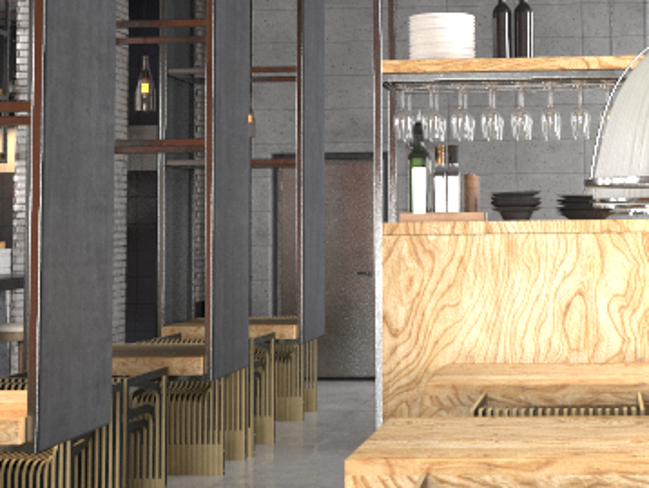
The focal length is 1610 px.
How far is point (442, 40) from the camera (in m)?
8.12
